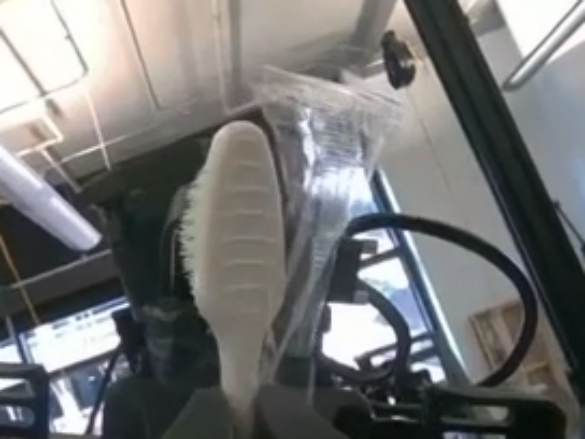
Input: Pixel x=177, y=108: more than 3.4 m from the lens or not? True or false?
Output: True
Input: From the camera, how far is pixel x=433, y=175? No need to be exact.
Output: 5.1 m
Input: distance camera pixel x=528, y=177
No need to be exact.
Output: 0.7 m
Input: What's farther from the viewpoint: pixel x=72, y=298 or pixel x=510, y=196?
Output: Pixel x=72, y=298
Input: How much distance separates the camera from pixel x=459, y=291? No need to be exact.
Output: 5.1 m
Input: Measure the straight-line distance from pixel x=76, y=319 to pixel x=177, y=108. No need to be exact.
Output: 1.6 m
